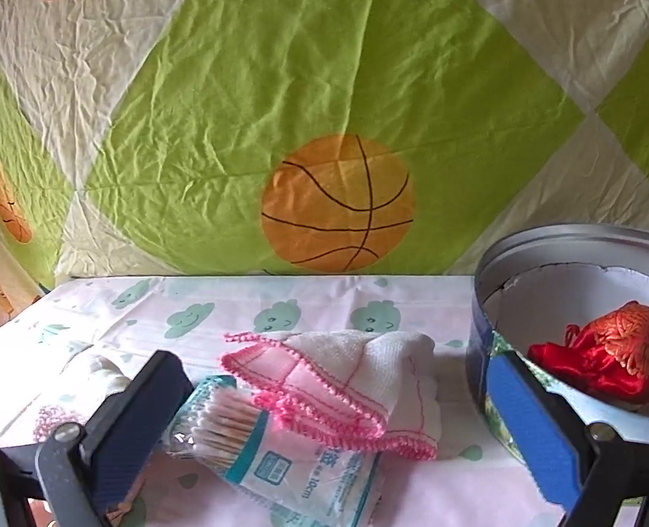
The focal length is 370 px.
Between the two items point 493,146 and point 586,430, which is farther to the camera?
point 493,146

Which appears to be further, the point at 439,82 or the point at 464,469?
the point at 439,82

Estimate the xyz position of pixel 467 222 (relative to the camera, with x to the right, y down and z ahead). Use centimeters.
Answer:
(14.1, -4.0, 34.0)

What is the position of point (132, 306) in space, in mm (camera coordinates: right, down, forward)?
(-227, 52, 390)

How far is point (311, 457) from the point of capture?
0.171 meters

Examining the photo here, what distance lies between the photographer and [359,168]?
1.027ft

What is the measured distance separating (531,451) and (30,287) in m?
0.793

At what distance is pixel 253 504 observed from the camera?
0.164 metres

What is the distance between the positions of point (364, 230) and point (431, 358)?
153mm

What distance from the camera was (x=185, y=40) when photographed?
27.9cm

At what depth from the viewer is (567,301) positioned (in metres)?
0.281

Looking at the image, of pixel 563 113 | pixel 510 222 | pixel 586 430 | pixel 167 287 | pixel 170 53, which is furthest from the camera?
pixel 167 287

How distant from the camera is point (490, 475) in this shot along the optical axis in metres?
0.162

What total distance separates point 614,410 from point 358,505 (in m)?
0.126

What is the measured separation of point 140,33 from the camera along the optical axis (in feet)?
0.920

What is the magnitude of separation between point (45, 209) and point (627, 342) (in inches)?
24.91

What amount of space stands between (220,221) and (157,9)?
0.760 feet

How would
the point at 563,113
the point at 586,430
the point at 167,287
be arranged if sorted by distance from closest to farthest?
the point at 586,430 < the point at 563,113 < the point at 167,287

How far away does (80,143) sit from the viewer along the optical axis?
346mm

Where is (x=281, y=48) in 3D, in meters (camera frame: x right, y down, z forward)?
(-0.038, -0.181, 0.272)

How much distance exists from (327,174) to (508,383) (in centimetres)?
25.7

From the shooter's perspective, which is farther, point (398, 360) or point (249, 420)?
point (398, 360)

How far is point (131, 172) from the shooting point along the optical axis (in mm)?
351
